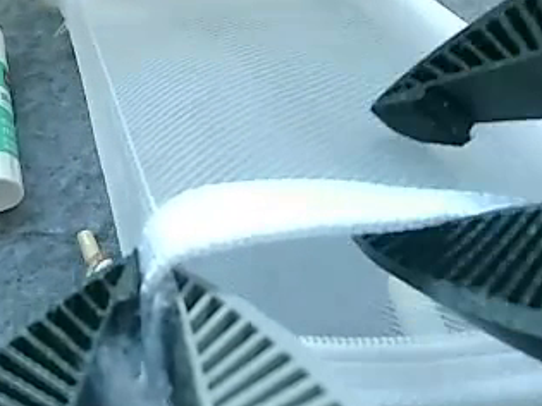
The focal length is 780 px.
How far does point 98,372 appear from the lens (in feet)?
0.36

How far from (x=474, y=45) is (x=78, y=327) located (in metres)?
0.10

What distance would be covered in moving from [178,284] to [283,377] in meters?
0.03

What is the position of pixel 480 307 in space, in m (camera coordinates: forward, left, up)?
(0.123, -0.031, -0.015)

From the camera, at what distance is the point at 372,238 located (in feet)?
0.47

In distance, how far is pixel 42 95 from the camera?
11.49 inches

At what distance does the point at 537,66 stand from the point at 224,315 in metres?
0.08

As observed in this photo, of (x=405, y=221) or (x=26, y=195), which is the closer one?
(x=405, y=221)

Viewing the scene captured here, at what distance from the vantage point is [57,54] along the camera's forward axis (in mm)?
304

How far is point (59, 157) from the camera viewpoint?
0.904 feet

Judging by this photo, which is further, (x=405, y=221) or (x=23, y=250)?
(x=23, y=250)

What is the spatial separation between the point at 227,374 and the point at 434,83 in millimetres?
91

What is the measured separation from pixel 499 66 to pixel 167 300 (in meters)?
0.08

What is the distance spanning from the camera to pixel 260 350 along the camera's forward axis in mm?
106

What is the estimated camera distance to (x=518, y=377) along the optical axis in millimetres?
152

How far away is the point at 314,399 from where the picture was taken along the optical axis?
96mm

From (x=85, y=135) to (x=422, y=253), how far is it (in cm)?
17.8

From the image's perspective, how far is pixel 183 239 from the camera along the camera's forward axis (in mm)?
130

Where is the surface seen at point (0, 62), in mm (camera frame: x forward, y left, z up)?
(289, 104, 54)

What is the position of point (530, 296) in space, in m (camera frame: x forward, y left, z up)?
(0.117, -0.036, -0.013)
